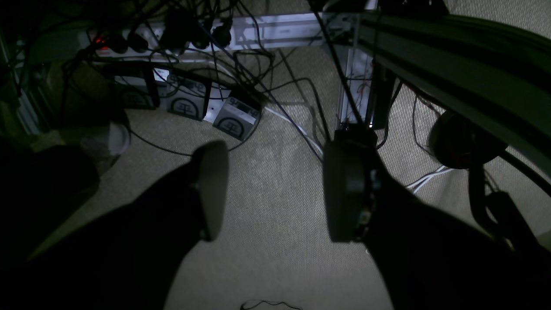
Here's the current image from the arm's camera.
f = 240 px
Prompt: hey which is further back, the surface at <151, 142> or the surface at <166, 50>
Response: The surface at <151, 142> is more distant.

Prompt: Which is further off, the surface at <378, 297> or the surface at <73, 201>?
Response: The surface at <378, 297> is further.

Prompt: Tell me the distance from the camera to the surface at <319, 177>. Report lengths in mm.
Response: Close to 734 mm.

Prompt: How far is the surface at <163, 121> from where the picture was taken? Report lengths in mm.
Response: Roughly 665 mm from the viewpoint.

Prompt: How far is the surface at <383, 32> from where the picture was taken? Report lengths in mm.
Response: Maybe 335 mm.

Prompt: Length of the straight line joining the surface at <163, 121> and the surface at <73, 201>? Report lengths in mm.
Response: About 299 mm.

